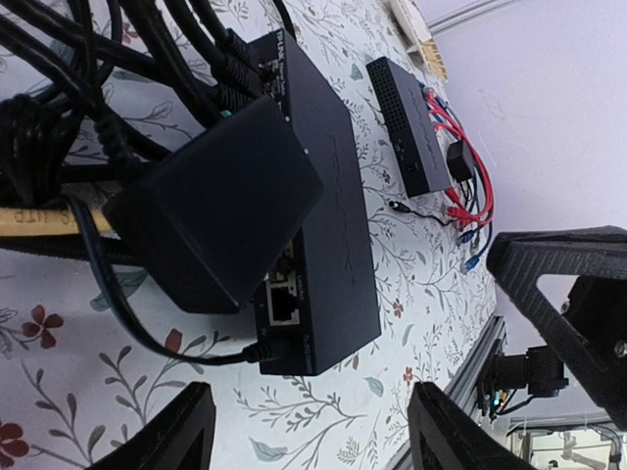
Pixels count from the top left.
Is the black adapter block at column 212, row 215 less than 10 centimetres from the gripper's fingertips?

yep

